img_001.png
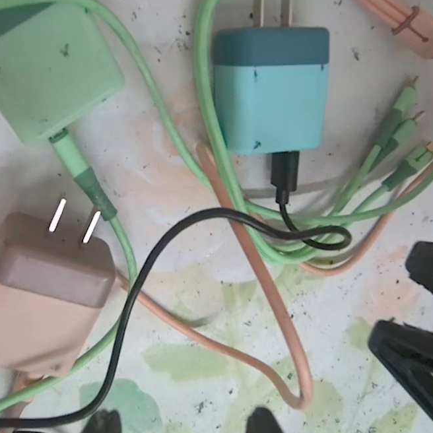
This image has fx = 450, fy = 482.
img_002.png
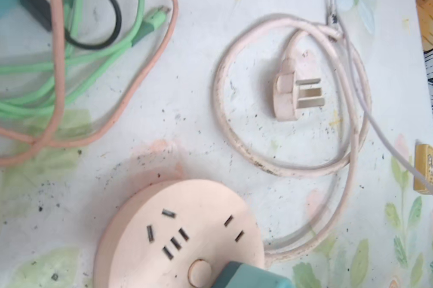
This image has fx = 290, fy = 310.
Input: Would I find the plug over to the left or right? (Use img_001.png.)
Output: left
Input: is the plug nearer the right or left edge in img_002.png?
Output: right
